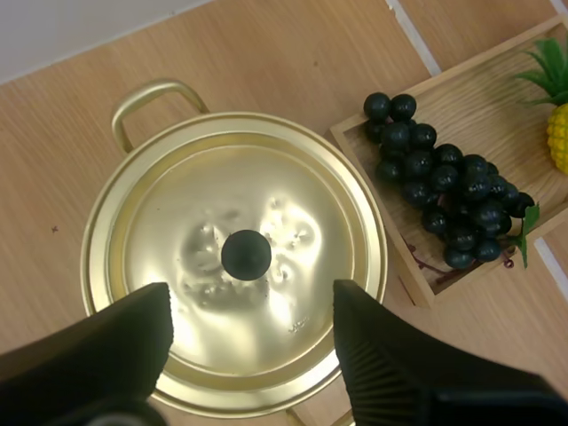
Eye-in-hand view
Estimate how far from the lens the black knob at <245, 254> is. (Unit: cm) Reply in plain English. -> The black knob at <245, 254> has a depth from the camera of 17.0 centimetres.
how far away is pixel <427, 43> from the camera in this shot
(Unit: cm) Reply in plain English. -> The camera sees pixel <427, 43> at a depth of 32.0 centimetres.
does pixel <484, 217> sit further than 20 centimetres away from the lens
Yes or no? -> Yes
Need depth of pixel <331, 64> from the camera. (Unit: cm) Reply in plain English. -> The distance from the camera to pixel <331, 64> is 30.2 centimetres.
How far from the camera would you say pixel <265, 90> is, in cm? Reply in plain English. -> Measured from the camera, pixel <265, 90> is 28.9 centimetres away.
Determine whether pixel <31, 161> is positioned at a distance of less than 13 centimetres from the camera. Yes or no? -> No
